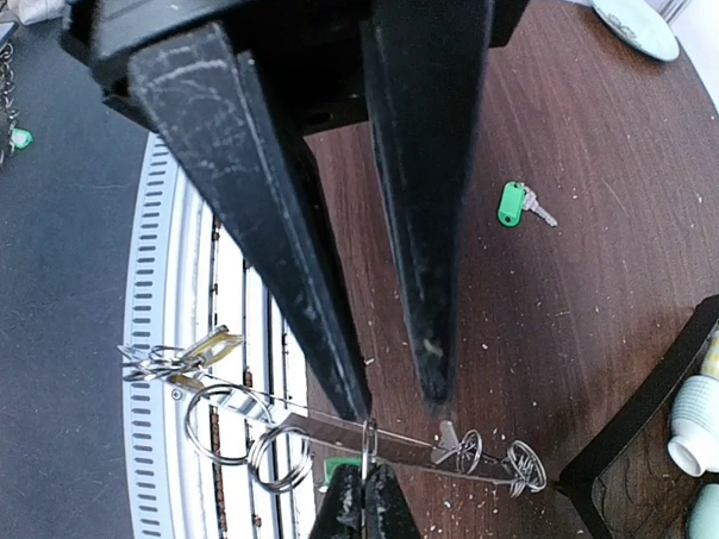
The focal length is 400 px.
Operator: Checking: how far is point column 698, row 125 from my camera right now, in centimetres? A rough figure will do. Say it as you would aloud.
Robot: Forty-five centimetres.
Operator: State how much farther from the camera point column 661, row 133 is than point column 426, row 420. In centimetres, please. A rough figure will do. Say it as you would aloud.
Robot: Twelve centimetres.
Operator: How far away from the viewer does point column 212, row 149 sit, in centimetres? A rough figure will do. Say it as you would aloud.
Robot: Five centimetres.
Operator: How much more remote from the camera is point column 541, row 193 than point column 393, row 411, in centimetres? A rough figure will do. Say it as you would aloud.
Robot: Seven centimetres.
